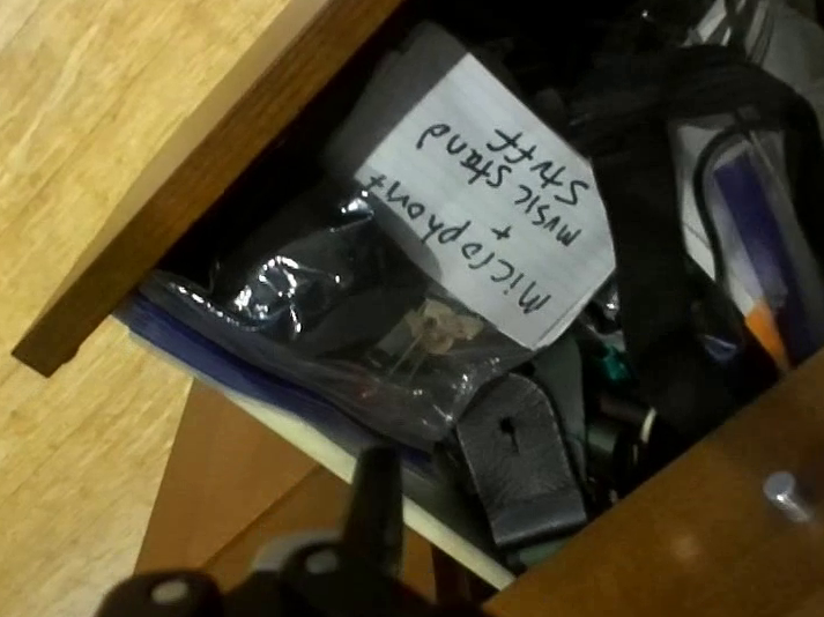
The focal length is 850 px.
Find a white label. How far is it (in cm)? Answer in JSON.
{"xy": [477, 180], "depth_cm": 33.6}
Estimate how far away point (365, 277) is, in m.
0.34
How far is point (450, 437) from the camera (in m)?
0.42
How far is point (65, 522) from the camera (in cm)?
151.8
